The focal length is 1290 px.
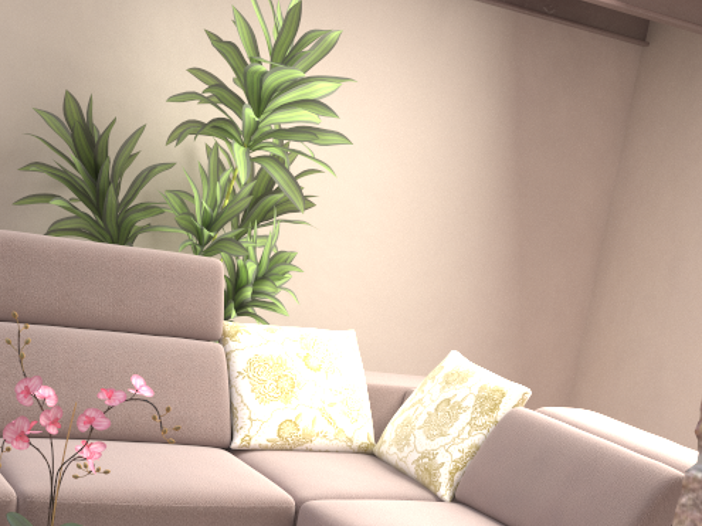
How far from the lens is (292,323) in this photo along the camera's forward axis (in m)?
5.39

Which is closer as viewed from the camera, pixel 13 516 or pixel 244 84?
pixel 13 516

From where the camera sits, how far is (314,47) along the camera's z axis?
15.2 feet

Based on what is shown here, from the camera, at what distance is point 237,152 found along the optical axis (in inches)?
174

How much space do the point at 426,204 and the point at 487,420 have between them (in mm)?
1806

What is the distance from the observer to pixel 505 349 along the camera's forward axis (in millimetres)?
5891

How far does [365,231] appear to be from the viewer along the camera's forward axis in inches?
216

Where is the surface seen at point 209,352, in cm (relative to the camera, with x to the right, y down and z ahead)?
(-45, 29, 416)

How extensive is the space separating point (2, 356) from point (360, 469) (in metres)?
1.12

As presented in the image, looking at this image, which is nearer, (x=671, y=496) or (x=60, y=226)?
(x=671, y=496)

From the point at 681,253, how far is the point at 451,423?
1983 millimetres

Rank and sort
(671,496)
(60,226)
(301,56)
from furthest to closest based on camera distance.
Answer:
1. (60,226)
2. (301,56)
3. (671,496)

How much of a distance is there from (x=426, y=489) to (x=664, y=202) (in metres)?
2.31

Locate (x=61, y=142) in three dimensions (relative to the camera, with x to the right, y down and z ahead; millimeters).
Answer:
(-1031, -407, 4896)

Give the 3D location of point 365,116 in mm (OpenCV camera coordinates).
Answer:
(63, -564, 5423)

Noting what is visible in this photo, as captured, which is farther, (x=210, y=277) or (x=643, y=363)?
(x=643, y=363)

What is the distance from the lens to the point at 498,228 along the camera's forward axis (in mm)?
5786

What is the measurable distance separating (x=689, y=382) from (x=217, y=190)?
225 cm

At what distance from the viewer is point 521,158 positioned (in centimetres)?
579

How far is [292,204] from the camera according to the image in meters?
4.94

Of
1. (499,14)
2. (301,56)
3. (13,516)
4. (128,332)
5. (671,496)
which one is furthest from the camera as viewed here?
(499,14)

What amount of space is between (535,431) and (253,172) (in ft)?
5.82

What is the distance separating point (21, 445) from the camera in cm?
236
